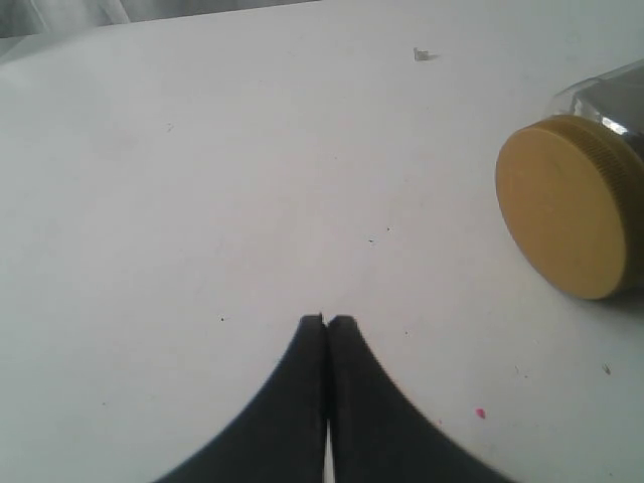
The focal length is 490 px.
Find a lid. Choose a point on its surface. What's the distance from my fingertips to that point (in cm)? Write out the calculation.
Where the fingertips would meet: pixel (327, 351), depth ≈ 12.0 cm
Lid: pixel (569, 176), depth ≈ 22.5 cm
Forward = object depth - fingertip depth = 22.5 - 12.0 = 10.5 cm
Right of the fingertips ≈ 11.0 cm
Down from the fingertips ≈ -5.1 cm
Straight-line distance = √(forward² + right² + down²) = √(10.5² + 11.0² + (-5.1)²) = 16.0 cm
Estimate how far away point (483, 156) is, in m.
0.368
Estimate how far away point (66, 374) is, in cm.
27.6
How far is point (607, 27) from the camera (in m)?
0.493
